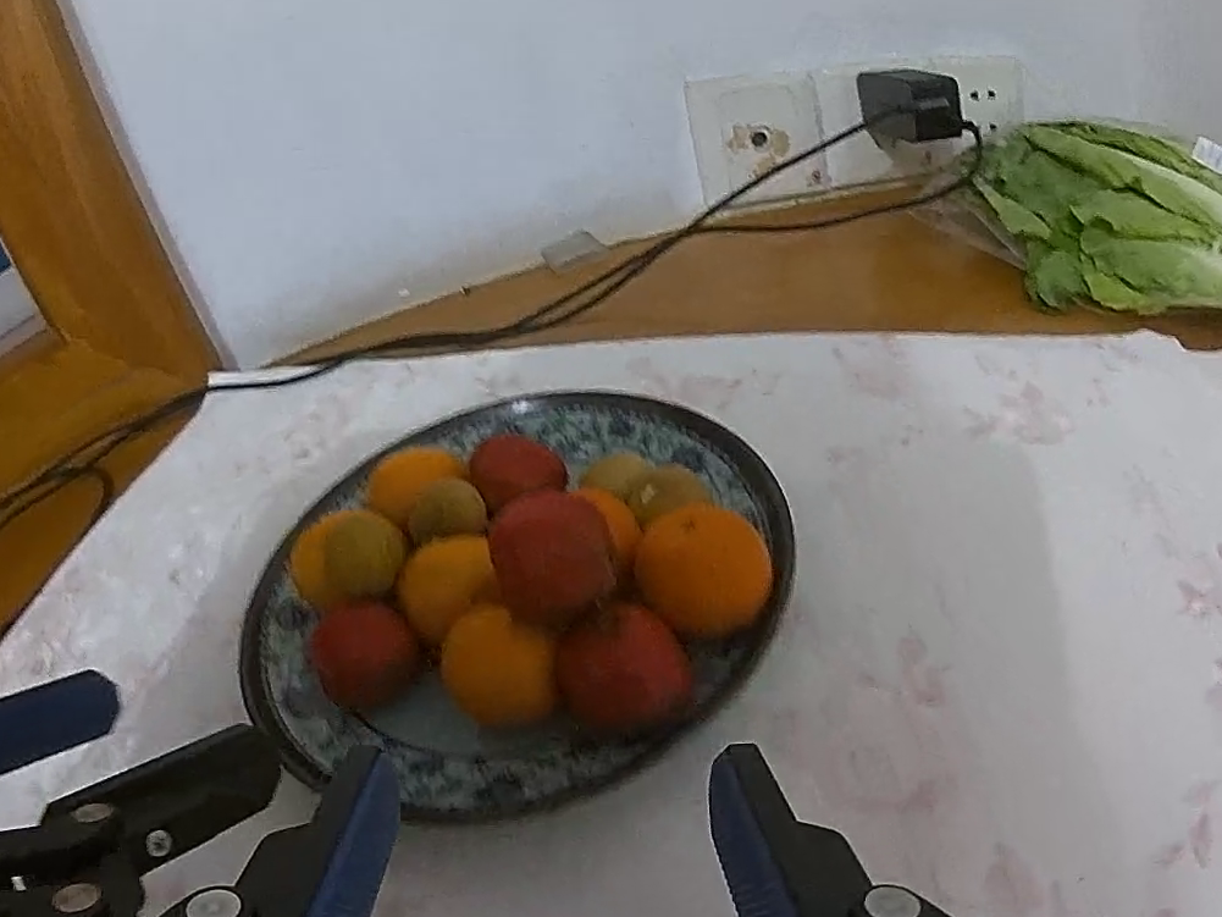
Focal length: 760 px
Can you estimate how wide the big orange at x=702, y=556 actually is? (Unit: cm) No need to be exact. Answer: Something like 3 centimetres.
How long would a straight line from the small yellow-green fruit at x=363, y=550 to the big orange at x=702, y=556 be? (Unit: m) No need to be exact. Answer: roughly 0.10 metres
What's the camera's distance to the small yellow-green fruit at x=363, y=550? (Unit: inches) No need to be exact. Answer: Approximately 9 inches.
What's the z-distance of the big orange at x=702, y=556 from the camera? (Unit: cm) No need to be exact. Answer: Looks like 18 centimetres.
